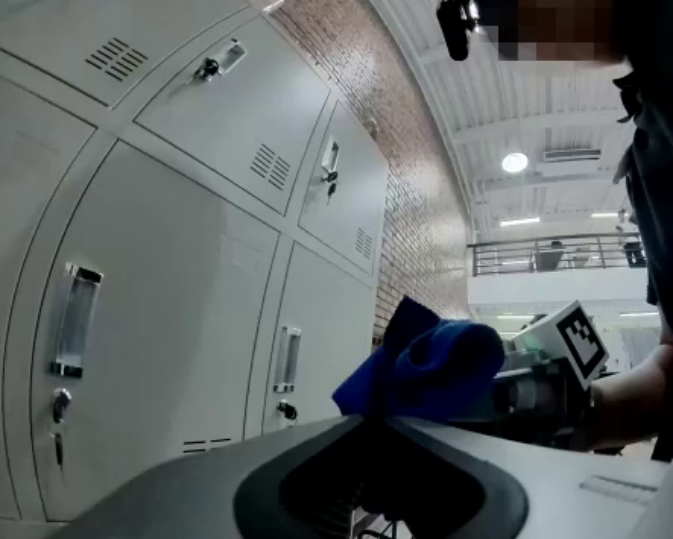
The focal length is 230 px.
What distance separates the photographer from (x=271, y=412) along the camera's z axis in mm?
315

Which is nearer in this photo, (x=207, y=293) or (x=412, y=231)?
(x=207, y=293)

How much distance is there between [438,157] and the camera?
3.436m

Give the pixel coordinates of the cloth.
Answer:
(421, 365)

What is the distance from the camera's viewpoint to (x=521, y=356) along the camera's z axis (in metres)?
0.133

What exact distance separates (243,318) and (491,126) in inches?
200.99

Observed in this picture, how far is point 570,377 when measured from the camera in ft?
0.336

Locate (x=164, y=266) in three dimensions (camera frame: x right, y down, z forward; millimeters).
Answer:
(-199, -9, 245)

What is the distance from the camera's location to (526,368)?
0.121 m

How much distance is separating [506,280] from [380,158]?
4.420 metres

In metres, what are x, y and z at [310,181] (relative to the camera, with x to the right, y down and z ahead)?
(-0.054, -0.176, 0.459)

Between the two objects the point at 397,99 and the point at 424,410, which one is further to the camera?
the point at 397,99

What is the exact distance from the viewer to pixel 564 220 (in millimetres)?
3774

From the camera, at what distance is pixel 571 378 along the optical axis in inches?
3.99

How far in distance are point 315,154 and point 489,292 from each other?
461.3 cm

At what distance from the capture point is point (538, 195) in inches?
151.57

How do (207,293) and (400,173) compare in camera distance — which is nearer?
(207,293)

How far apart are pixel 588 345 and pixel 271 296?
0.391 metres
